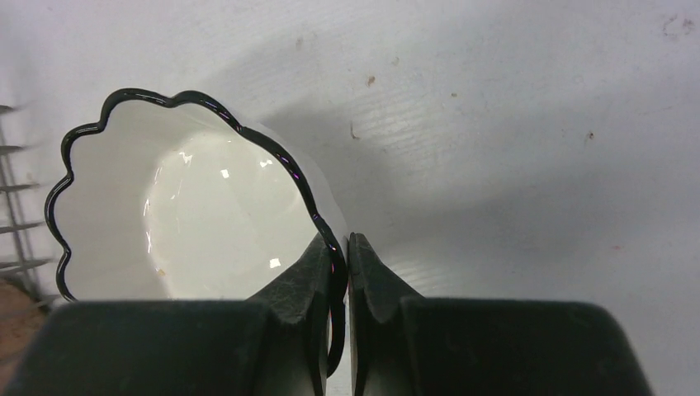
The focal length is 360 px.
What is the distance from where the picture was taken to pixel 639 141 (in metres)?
0.156

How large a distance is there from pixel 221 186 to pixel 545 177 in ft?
0.508

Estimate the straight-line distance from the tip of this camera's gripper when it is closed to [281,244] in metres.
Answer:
0.039

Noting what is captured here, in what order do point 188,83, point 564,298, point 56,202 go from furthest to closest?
point 188,83 > point 564,298 > point 56,202

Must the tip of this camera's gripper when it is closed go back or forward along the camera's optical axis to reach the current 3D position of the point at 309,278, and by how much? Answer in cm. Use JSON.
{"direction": "back", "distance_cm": 5.6}

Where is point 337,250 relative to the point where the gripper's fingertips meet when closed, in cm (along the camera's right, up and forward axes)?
(0.0, 0.1, -3.1)

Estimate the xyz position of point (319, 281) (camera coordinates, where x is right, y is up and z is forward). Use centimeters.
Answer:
(-0.7, -2.1, 9.1)

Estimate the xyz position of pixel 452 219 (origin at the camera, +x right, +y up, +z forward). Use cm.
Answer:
(5.4, -1.1, 18.3)

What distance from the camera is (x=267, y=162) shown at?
6.45 inches

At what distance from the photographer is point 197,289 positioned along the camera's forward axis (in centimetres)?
19.1

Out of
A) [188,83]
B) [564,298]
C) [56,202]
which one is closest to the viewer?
[56,202]

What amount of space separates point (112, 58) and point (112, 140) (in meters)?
0.120

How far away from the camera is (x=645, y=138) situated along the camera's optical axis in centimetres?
15.6

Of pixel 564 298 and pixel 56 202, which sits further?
pixel 564 298

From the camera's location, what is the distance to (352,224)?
199 mm

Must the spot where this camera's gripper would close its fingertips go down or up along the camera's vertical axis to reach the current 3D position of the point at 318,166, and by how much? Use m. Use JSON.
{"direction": "up", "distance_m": 0.036}

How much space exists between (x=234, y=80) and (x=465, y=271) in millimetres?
167

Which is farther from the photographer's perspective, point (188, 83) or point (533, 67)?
point (188, 83)

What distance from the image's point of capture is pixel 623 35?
0.153 m

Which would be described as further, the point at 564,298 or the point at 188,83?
the point at 188,83

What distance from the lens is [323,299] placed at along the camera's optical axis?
0.091m

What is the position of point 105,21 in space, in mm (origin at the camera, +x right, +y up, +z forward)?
(-157, 114, 230)

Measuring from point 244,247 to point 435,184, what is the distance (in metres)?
0.102

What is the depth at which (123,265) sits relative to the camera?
181 mm

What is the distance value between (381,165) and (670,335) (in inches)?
6.10

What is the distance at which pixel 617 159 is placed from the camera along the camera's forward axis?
0.160 meters
